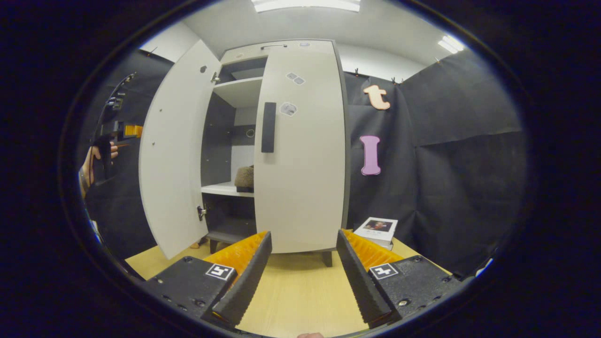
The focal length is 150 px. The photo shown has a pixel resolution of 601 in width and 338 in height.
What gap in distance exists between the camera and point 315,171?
40.5 centimetres

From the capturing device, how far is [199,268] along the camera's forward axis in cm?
5.8

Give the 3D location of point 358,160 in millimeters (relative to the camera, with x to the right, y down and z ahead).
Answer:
(372, -92, 929)

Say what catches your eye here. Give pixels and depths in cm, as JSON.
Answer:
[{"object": "shoe", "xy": [244, 178], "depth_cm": 42.3}, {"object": "book", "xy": [377, 230], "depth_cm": 55.3}]

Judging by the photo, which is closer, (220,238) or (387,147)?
(220,238)

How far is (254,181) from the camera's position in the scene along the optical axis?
1.280 feet

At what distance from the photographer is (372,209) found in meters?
0.94

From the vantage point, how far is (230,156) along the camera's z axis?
696mm

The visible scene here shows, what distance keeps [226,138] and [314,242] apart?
0.63 meters

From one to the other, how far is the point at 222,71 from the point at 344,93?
54.6cm

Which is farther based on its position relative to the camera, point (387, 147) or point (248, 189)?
point (387, 147)

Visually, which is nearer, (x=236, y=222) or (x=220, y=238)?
(x=220, y=238)

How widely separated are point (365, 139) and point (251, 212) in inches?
33.81

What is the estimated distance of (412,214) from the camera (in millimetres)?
880

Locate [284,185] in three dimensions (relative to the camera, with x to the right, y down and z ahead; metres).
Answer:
(-0.045, 0.039, 0.396)

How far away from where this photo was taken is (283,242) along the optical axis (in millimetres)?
393

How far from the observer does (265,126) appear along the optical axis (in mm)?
366

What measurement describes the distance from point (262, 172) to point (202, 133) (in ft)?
1.01
